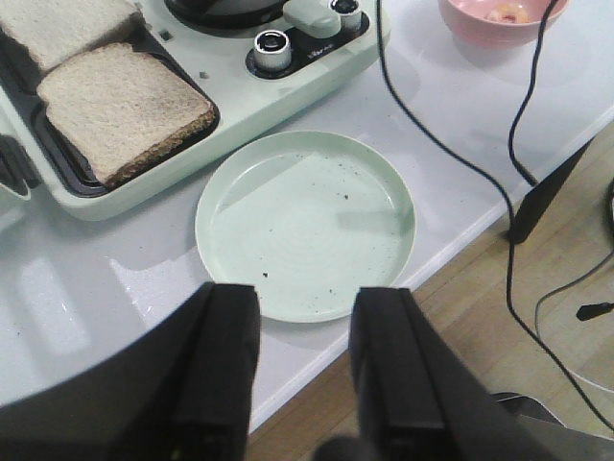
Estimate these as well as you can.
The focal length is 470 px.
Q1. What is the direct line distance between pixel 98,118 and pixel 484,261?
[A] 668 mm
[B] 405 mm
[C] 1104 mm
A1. [C] 1104 mm

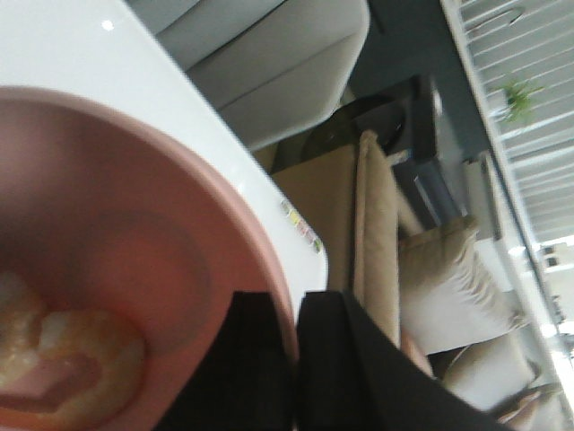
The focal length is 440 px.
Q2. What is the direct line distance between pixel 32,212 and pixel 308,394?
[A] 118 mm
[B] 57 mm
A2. [A] 118 mm

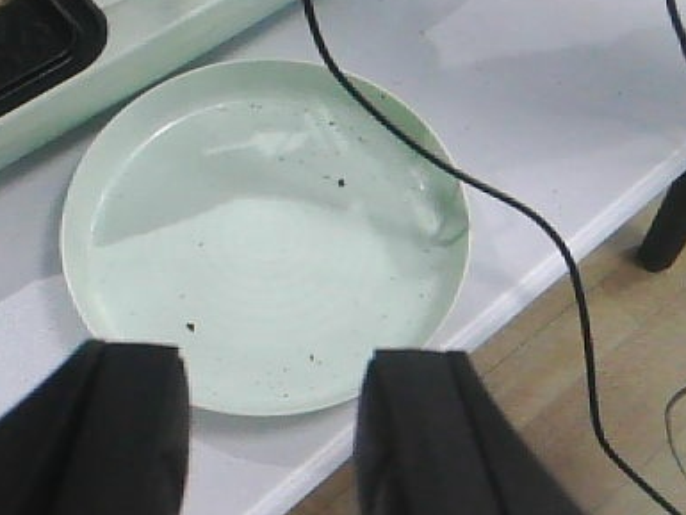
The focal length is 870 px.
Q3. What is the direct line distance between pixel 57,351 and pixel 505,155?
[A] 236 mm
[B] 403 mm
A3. [A] 236 mm

